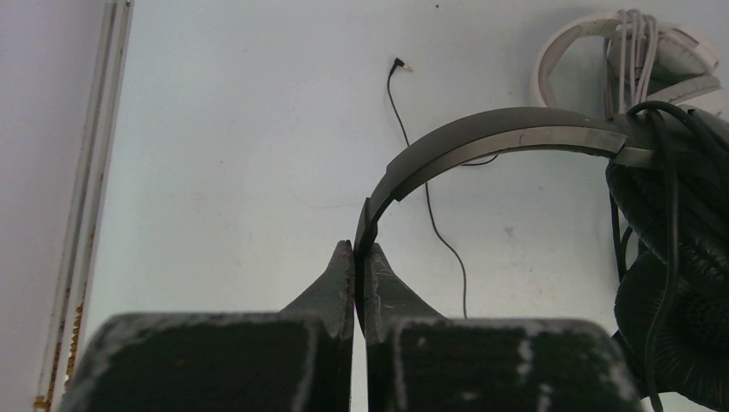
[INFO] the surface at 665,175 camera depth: 4.1 inches
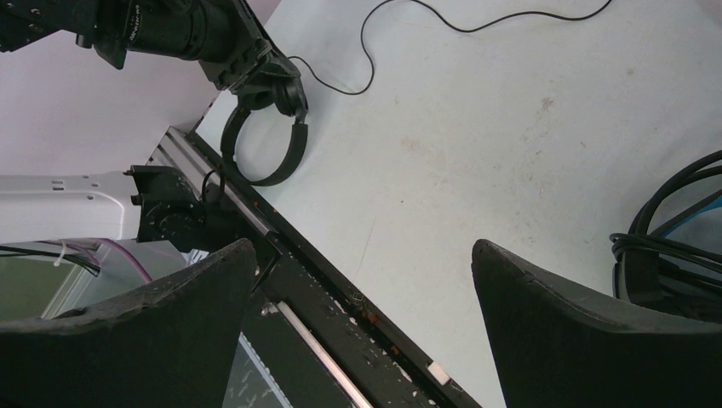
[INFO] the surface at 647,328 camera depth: 2.4 inches
